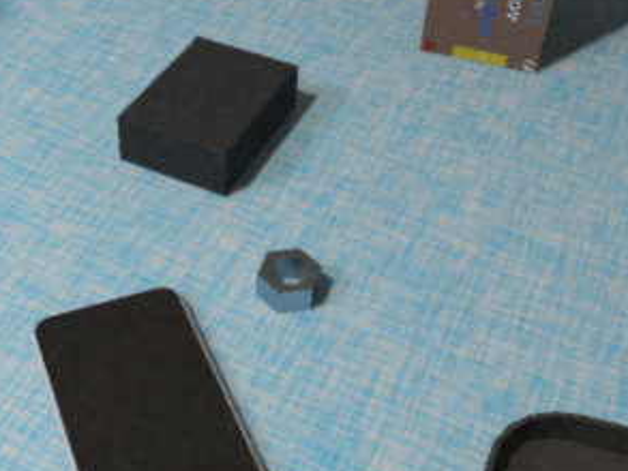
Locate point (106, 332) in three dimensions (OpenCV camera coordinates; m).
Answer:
(-0.088, 0.041, 0.432)

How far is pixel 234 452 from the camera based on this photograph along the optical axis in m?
0.395

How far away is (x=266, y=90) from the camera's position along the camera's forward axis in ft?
1.733

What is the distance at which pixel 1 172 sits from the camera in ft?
1.680

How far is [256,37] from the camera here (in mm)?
616

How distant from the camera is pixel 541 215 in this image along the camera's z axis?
0.517 metres

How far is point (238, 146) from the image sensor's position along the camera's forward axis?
0.503 metres

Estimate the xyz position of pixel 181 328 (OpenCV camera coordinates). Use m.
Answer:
(-0.057, 0.040, 0.437)

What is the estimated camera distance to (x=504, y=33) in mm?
592

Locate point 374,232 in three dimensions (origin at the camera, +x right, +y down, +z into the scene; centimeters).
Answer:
(2.8, -0.2, 50.0)

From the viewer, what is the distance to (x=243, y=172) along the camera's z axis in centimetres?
52.2

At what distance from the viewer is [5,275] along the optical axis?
46.2 cm
